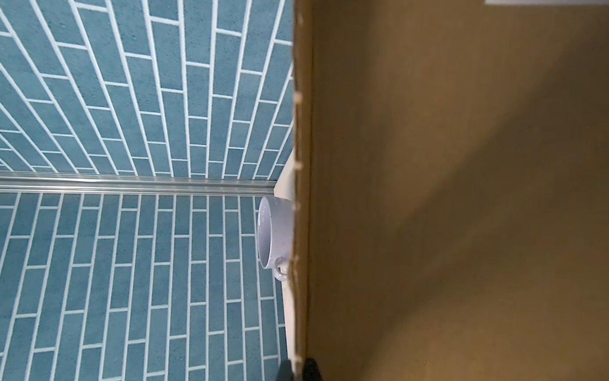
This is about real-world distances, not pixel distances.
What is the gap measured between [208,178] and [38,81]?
0.391 metres

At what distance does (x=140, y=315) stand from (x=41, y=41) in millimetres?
507

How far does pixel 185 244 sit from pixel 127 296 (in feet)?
0.522

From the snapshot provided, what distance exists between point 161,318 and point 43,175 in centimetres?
41.1

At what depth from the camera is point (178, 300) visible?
0.671 meters

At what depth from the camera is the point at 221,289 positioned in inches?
27.98

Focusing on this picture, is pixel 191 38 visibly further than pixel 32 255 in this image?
No

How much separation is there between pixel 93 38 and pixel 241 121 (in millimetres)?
261

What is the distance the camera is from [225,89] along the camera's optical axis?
51.8 cm

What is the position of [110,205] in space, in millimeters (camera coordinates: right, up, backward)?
(-472, -35, -707)

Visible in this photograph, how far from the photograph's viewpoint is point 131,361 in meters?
0.596

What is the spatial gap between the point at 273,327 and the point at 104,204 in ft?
1.631

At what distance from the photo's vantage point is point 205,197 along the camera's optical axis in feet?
2.591

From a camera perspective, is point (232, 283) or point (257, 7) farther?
point (232, 283)

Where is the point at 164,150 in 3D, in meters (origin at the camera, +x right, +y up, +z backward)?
(-0.308, 0.081, -0.648)

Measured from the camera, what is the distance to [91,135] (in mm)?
572

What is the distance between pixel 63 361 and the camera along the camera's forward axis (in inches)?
22.08

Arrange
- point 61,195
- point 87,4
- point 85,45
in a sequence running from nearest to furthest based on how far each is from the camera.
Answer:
point 87,4
point 85,45
point 61,195

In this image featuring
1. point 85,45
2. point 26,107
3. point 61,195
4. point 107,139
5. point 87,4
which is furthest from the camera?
point 61,195

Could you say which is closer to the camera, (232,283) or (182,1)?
(182,1)

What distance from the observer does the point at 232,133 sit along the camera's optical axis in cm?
62.8

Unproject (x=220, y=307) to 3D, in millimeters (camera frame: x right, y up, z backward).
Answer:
(-202, -265, -694)

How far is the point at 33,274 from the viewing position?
602 mm
